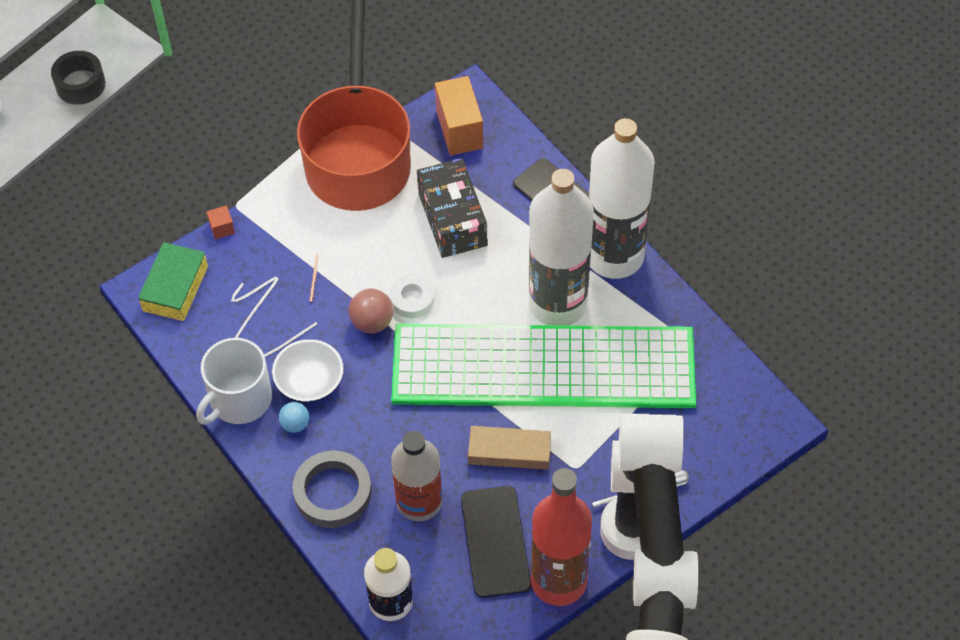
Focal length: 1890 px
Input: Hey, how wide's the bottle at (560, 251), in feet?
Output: The bottle at (560, 251): about 0.3 ft.
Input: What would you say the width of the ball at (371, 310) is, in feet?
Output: Probably around 0.2 ft.
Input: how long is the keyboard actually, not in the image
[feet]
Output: Estimated 1.4 ft.
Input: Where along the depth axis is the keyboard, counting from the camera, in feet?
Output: Roughly 8.9 ft.
